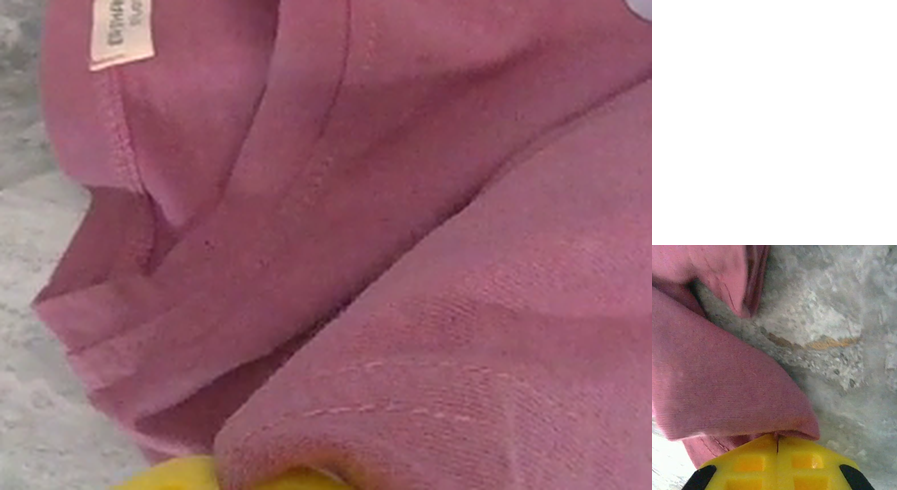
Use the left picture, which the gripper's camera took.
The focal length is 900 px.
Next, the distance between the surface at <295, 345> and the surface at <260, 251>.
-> 1.0 in
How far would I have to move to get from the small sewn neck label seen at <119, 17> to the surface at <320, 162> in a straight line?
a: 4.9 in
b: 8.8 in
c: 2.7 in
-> c
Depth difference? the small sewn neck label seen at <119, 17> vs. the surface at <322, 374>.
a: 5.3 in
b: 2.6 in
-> a
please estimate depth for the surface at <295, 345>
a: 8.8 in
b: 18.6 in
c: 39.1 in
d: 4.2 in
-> a
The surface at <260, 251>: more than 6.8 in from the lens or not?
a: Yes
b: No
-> a
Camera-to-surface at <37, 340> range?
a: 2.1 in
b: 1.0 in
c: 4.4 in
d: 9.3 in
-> d
